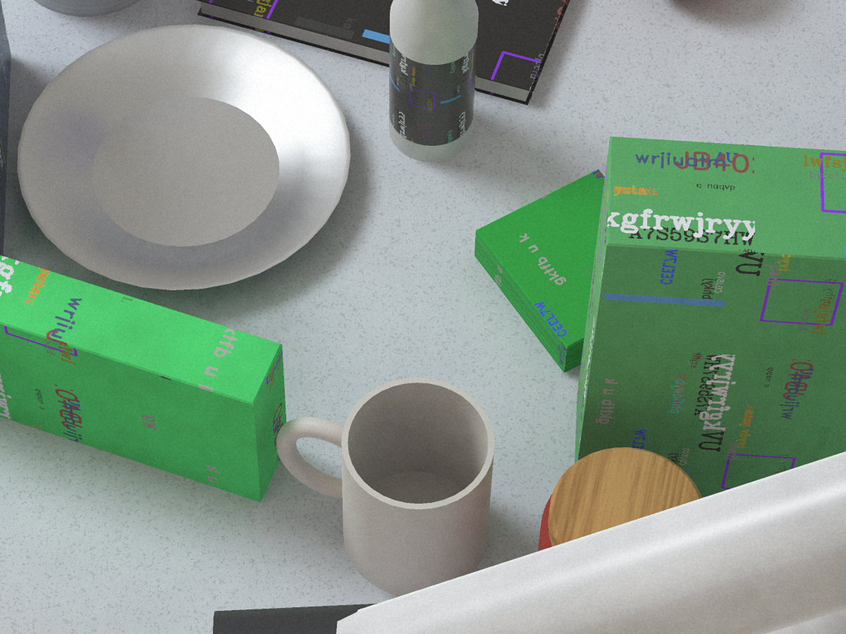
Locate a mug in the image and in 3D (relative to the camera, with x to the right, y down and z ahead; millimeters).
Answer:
(406,464), at (-8, 75, 1288)

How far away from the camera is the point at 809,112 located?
56.39 inches

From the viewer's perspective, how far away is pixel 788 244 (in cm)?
111.0

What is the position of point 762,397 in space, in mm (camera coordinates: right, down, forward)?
(161, 38, 1205)

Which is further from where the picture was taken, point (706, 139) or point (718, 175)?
point (706, 139)

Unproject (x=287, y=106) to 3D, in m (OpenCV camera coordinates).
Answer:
(-0.076, -0.117, 1.414)

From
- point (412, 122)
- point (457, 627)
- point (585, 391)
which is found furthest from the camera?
point (412, 122)

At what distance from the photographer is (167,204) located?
1.385 metres

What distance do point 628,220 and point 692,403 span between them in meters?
0.134

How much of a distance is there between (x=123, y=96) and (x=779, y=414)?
431mm

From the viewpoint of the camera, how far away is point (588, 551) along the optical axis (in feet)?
2.375

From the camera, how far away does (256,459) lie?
125.1 cm

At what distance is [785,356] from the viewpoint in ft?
3.849

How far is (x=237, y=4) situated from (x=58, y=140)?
136 millimetres

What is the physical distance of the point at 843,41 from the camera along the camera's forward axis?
146.2 cm

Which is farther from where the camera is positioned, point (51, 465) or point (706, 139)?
point (706, 139)

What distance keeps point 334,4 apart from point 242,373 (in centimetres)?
31.5

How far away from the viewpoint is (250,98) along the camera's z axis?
1422mm
